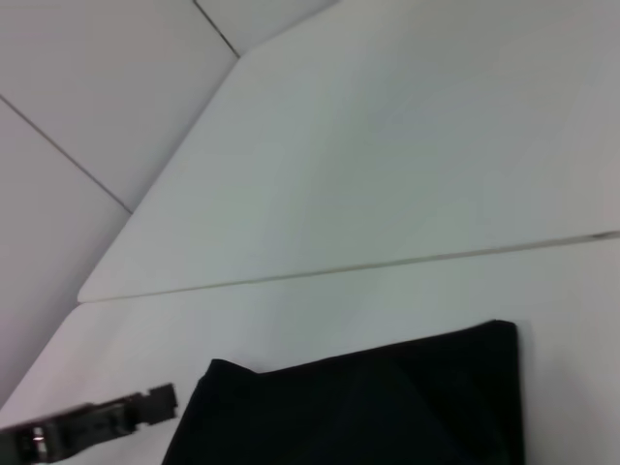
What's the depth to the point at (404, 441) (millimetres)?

343mm

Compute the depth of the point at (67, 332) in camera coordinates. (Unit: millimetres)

769mm

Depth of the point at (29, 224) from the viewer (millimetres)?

839mm

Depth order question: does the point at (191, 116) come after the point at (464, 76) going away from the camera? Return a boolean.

True

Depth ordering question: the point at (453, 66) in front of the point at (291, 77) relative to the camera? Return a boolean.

True

